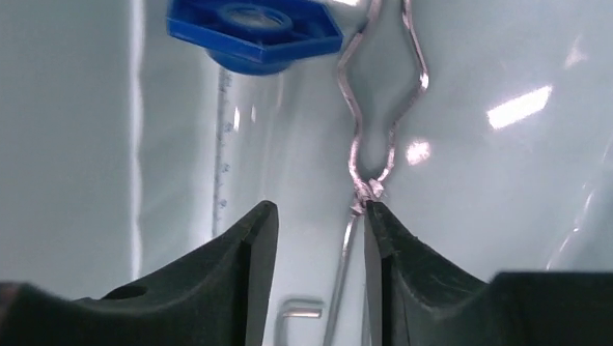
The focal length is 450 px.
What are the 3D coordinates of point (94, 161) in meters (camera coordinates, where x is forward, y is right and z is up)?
(0.150, -0.068, 0.004)

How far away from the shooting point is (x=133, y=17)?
5.58 inches

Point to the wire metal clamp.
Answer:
(356, 112)

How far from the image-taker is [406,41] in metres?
0.16

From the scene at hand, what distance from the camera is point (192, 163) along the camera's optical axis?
19.9 centimetres

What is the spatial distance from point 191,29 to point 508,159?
0.402 ft

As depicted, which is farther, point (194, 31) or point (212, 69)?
point (212, 69)

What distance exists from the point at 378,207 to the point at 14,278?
106 millimetres

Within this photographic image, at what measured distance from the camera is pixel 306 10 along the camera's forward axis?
151 millimetres

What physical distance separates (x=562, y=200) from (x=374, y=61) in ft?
0.30

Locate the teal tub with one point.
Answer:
[26,112]

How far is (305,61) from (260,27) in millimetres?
42

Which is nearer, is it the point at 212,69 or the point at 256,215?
the point at 256,215

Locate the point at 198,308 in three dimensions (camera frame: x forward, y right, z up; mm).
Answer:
(71, -16, -21)

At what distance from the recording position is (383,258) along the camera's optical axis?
0.10 meters

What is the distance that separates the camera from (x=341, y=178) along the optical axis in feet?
0.63

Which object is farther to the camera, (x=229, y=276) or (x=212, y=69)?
(x=212, y=69)

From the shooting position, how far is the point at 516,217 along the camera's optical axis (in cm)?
17.8

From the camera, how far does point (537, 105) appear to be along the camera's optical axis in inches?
6.12
